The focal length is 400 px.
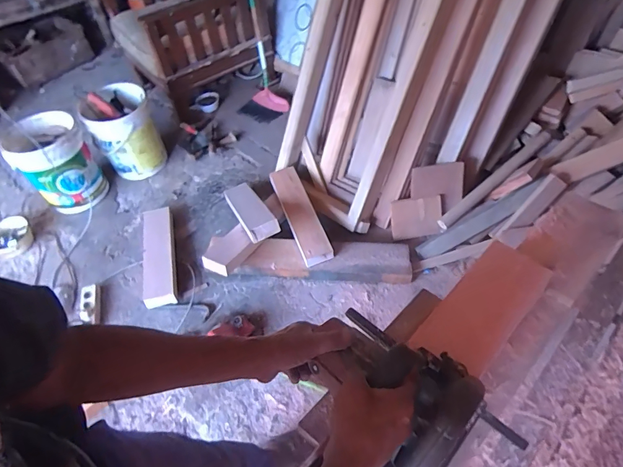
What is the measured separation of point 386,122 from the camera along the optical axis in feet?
5.515

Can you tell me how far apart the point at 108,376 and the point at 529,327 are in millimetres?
692

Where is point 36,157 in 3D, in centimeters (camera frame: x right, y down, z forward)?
(-110.4, -30.8, 159.3)

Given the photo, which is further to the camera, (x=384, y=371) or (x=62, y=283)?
(x=62, y=283)

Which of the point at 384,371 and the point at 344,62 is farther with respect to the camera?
the point at 344,62

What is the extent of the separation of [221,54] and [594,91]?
1.759 metres

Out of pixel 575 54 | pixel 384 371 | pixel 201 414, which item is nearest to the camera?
pixel 384 371

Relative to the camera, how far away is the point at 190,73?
81.58 inches

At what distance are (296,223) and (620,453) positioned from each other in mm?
1215

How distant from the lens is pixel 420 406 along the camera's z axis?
479mm

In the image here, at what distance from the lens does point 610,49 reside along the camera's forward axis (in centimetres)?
167.6

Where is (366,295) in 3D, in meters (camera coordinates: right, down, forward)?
(0.215, 0.242, 1.556)

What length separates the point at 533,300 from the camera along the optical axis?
745mm

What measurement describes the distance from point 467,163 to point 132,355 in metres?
1.506

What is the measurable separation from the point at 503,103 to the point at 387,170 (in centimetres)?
50.7

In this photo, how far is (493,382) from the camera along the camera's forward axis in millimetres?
672

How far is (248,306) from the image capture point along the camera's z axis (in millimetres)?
1598

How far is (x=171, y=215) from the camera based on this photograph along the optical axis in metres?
1.775

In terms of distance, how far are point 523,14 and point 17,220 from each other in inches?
88.00

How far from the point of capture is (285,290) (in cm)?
159.8

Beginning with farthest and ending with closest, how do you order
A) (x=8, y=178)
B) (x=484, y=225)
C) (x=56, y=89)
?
(x=56, y=89) > (x=8, y=178) > (x=484, y=225)

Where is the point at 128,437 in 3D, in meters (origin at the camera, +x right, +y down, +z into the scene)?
(-0.280, 0.313, 0.607)
